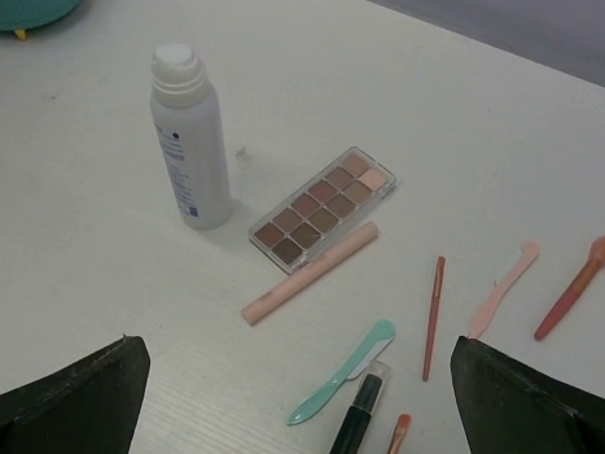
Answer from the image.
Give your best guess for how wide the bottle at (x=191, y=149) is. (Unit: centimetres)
~4 centimetres.
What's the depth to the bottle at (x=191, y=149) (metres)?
~0.33 metres.
